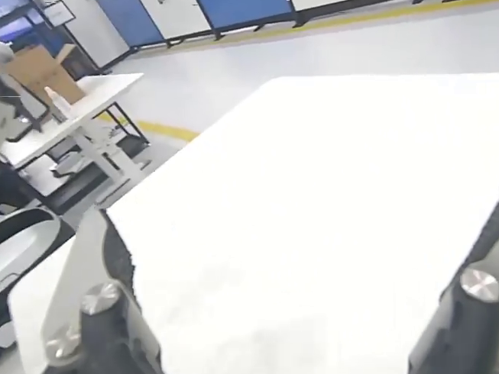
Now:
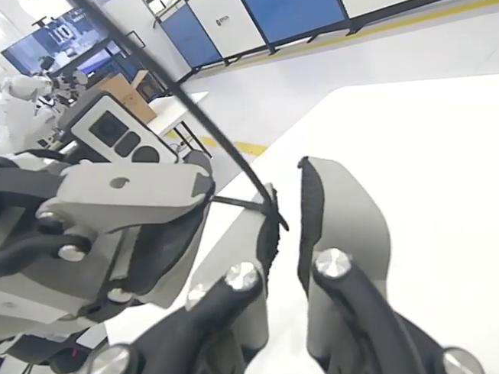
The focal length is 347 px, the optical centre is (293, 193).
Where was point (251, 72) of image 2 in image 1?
[194, 56]
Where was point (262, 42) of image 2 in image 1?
[207, 26]
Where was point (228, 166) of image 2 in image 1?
[162, 154]
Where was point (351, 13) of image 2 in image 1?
[297, 6]
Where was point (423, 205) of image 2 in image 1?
[344, 193]
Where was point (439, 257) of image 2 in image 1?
[354, 241]
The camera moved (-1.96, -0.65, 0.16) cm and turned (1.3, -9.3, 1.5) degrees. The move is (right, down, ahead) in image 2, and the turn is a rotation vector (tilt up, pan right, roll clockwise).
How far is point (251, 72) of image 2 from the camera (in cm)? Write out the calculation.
In image 1: (194, 56)
Lens distortion: small
Without the rotation = (194, 56) rotated by (-1.3, 9.3, -1.5) degrees = (250, 71)
Shift in x = 250 - 251 = -1 px, too small to triangulate
Depth ≈ 357.7 cm
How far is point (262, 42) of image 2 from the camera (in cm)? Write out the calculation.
In image 1: (207, 26)
Lens distortion: small
Without the rotation = (207, 26) rotated by (-1.3, 9.3, -1.5) degrees = (261, 41)
Shift in x = 261 - 262 = -1 px, too small to triangulate
Depth ≈ 375.4 cm
